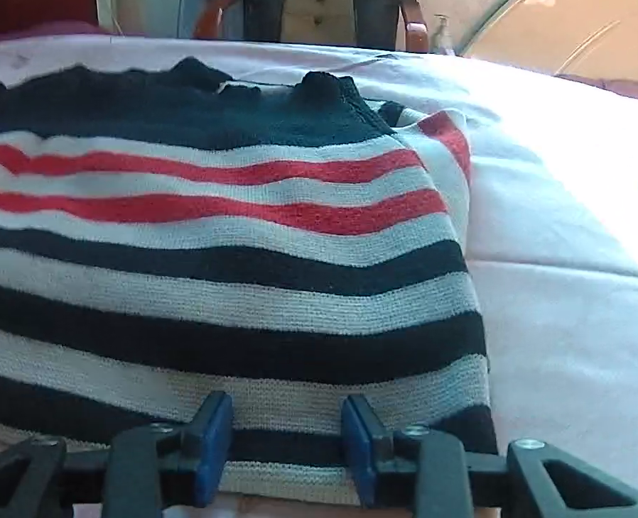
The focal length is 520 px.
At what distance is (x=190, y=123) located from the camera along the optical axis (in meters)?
0.285

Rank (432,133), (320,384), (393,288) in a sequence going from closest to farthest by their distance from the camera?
1. (320,384)
2. (393,288)
3. (432,133)

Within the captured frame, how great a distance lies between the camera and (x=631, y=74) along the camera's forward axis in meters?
1.455

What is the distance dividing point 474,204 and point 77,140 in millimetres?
208

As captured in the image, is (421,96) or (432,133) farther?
(421,96)

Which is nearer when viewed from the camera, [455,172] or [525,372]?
[525,372]

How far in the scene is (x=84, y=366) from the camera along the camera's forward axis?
0.153 m

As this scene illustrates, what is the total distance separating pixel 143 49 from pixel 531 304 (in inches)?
14.20

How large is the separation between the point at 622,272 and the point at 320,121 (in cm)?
17.9

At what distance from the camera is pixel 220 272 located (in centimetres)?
18.6

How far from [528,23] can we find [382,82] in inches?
54.64

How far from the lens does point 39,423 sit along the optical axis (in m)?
0.136

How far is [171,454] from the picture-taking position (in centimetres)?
9.0

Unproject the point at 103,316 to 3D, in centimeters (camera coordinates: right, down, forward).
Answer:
(-7.2, 1.9, 16.5)

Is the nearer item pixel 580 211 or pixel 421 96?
pixel 580 211

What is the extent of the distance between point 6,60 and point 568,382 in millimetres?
484

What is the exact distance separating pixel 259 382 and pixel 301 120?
0.181 metres

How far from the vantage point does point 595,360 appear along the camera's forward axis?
0.176m

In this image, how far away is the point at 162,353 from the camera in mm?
160

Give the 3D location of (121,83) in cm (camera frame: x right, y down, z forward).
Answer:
(-13.1, -12.0, 32.5)

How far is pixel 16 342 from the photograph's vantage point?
15.4 cm

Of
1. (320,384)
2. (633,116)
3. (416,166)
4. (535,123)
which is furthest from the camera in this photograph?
(633,116)

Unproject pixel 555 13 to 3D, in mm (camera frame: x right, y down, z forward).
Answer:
(742, -771, 1407)
